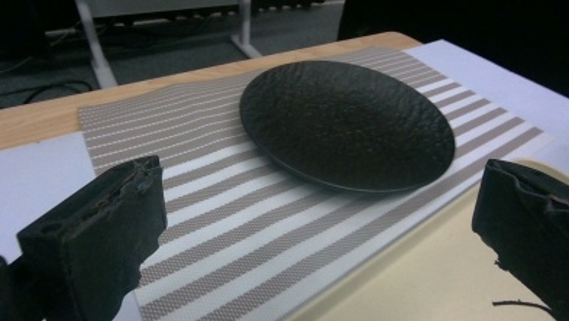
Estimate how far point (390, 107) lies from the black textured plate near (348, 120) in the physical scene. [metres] 0.058 meters
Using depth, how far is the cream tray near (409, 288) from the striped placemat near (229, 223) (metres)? 0.129 meters
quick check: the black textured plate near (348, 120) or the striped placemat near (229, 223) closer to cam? the striped placemat
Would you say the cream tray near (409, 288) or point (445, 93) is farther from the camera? point (445, 93)
